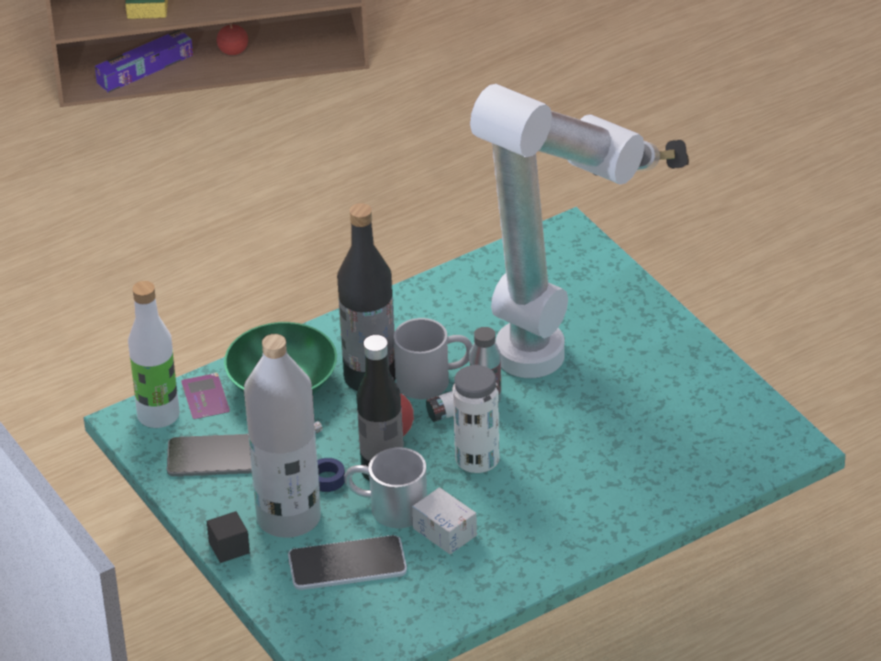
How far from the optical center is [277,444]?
4.089 m

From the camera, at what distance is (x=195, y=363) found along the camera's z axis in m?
5.397

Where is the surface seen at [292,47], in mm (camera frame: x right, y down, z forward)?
(-288, -551, 6077)

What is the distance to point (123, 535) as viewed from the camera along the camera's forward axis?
16.673 ft

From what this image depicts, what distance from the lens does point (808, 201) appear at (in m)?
5.684

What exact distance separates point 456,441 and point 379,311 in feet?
0.705

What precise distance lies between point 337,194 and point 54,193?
52.3 cm

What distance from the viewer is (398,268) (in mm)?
5574

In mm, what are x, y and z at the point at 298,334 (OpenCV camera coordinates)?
(-202, 6, 4459)

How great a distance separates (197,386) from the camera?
14.547 ft

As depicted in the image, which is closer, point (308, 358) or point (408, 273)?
point (308, 358)

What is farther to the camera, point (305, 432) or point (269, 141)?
point (269, 141)

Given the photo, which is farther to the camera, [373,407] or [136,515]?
[136,515]

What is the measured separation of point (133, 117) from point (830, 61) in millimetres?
1338

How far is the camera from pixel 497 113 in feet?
13.504

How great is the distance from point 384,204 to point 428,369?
4.524ft

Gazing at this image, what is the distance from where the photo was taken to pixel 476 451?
13.946 ft

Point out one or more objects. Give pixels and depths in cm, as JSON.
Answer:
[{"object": "box", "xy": [444, 520], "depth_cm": 415.5}]
